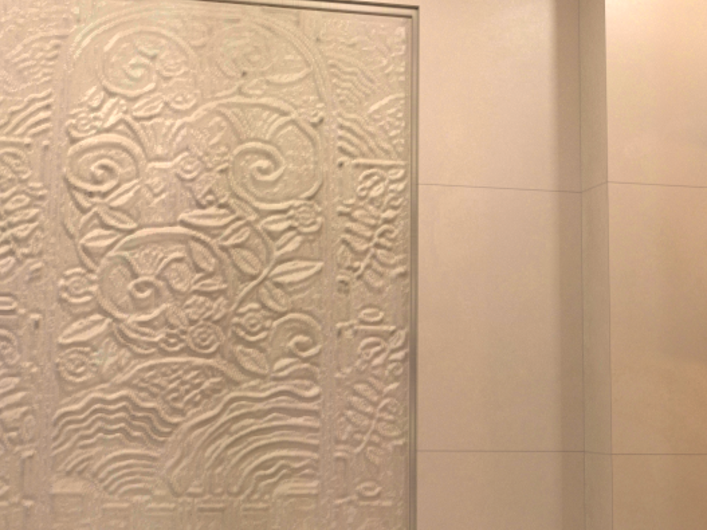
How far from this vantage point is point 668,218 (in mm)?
2863

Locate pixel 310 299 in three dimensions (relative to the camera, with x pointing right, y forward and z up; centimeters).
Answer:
(-10, 282, -8)

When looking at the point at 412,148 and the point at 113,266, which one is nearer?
the point at 113,266

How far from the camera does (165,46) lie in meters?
2.81

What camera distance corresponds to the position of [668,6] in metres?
2.93

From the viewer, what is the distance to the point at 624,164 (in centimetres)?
285

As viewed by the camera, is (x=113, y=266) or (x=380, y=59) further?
(x=380, y=59)

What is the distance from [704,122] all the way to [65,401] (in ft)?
5.45

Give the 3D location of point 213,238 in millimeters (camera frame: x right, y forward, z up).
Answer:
(-328, 2792, 63)

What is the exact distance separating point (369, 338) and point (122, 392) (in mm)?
593

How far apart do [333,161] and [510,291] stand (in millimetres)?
536

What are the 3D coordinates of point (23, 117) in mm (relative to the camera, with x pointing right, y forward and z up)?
(-756, 2716, 338)

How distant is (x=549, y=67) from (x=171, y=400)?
1248 millimetres

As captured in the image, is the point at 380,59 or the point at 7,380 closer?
the point at 7,380

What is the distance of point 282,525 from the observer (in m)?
2.75

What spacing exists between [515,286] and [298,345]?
0.56 meters

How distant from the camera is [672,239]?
286cm

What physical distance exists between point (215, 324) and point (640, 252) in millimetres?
1021

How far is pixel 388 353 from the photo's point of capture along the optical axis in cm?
285

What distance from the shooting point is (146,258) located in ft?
9.02

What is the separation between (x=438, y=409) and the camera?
2.84 meters
